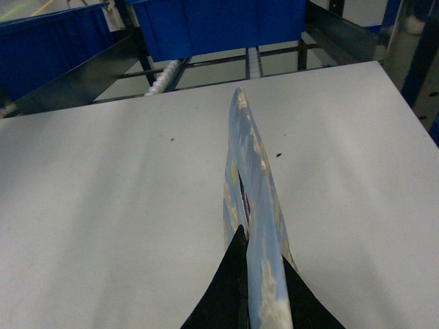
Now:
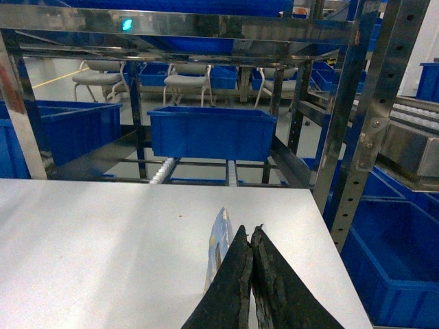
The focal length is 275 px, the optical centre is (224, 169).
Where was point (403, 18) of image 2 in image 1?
out of view
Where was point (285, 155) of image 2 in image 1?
[327, 26]
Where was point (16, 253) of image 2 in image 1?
out of view
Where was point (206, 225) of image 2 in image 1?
[214, 148]
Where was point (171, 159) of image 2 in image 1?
[175, 62]
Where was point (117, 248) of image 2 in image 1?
[84, 205]
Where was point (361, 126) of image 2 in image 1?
out of view
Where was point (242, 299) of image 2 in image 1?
on the gripper
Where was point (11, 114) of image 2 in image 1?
out of view
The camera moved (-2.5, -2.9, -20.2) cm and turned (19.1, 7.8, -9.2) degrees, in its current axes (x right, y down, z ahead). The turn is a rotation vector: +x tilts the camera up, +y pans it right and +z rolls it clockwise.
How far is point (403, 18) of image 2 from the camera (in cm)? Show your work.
In image 1: out of view, so can't triangulate
Depth by eye ≈ 47.6 cm
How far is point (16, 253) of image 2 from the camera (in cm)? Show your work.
In image 1: out of view, so can't triangulate
Depth by eye ≈ 43.7 cm
